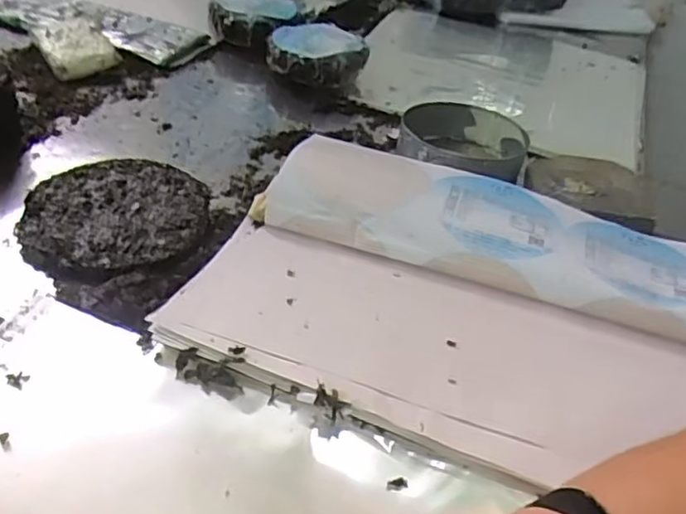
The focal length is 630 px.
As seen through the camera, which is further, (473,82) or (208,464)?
(473,82)

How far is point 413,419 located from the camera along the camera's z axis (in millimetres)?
518

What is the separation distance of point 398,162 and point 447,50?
0.654m

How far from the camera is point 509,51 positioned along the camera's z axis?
4.554 ft

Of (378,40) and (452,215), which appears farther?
(378,40)

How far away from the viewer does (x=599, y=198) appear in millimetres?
821

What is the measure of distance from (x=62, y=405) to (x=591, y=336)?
49.1 cm

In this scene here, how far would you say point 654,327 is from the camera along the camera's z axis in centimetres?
64.4

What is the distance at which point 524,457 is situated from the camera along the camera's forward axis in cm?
50.4

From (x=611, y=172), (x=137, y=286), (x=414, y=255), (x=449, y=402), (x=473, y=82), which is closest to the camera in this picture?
(x=449, y=402)

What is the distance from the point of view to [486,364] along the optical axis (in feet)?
1.882

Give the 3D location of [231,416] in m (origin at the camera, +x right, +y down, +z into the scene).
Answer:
(-0.091, 0.130, 0.519)

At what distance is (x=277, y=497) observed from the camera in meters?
0.471

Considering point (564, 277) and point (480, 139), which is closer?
point (564, 277)

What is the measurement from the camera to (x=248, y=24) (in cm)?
110.5

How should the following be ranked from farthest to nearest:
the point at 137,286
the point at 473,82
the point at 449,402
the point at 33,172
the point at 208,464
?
the point at 473,82, the point at 33,172, the point at 137,286, the point at 449,402, the point at 208,464

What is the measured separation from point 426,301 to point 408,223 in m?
0.098

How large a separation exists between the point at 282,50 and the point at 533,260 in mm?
577

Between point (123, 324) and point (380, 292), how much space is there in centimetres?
24.6

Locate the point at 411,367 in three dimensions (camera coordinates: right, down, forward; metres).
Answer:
(0.060, 0.097, 0.558)

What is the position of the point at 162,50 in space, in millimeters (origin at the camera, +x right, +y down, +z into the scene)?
(-302, -347, 1065)

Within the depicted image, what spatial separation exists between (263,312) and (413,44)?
89.1 cm

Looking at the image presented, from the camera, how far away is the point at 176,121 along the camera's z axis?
0.917 m
